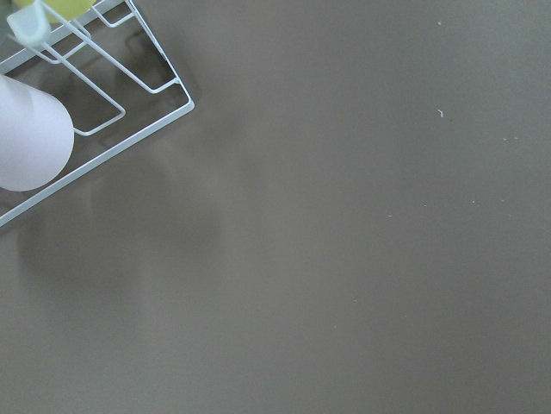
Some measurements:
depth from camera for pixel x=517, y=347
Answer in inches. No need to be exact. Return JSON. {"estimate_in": 14}
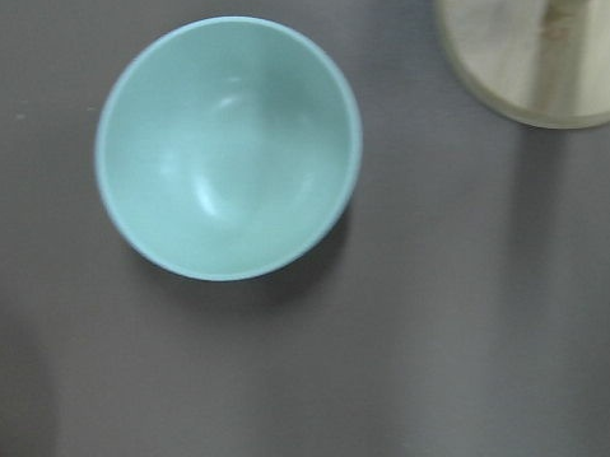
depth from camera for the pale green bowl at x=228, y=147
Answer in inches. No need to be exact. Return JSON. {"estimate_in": 14}
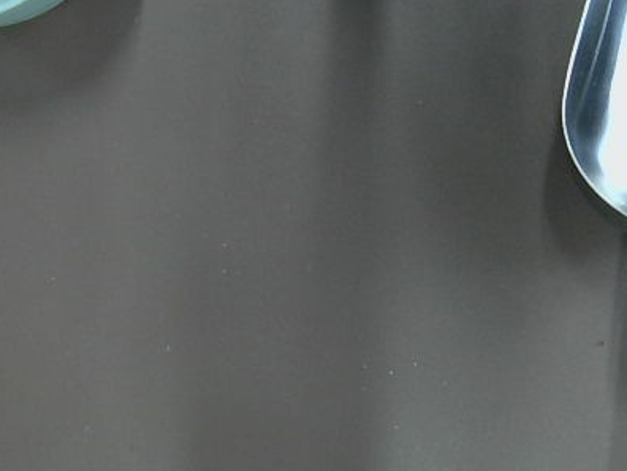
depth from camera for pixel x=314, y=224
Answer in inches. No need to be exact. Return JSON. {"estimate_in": 13}
